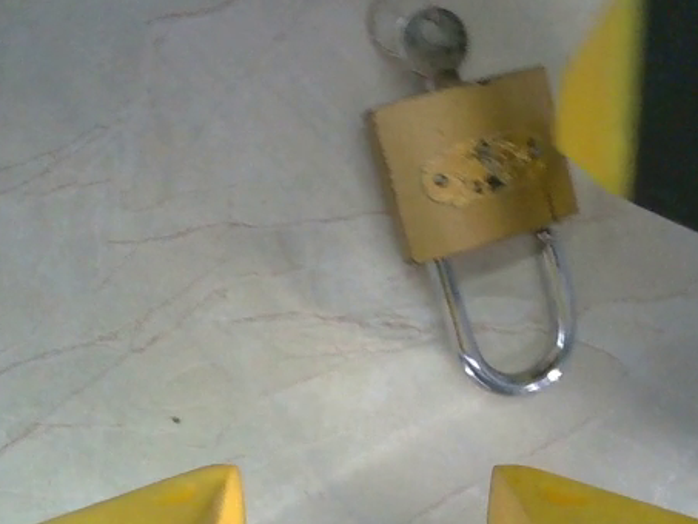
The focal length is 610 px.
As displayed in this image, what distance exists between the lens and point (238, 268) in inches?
5.90

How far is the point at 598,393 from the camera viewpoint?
17.4 centimetres

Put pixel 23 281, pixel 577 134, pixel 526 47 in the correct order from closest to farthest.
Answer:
pixel 577 134, pixel 23 281, pixel 526 47

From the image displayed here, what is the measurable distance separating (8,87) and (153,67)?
0.03 metres

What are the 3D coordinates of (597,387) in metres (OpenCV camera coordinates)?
(0.072, 0.037, 0.173)

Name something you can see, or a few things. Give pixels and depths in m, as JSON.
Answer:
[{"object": "padlock", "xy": [472, 162], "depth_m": 0.145}]

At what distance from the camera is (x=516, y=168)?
0.15 metres

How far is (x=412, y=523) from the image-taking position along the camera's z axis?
0.16 meters

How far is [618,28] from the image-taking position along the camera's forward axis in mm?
93

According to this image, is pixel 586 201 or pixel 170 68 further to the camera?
pixel 586 201

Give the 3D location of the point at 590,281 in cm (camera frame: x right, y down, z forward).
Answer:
(7.0, 0.6, 17.2)

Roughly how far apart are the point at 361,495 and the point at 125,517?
96 mm

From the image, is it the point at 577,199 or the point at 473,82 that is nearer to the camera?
the point at 473,82

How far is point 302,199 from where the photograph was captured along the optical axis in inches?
6.02

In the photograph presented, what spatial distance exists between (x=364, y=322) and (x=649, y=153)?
3.36 inches

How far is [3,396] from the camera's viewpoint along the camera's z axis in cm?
13.9

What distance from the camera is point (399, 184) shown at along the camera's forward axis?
143mm

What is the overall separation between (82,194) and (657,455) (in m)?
0.18
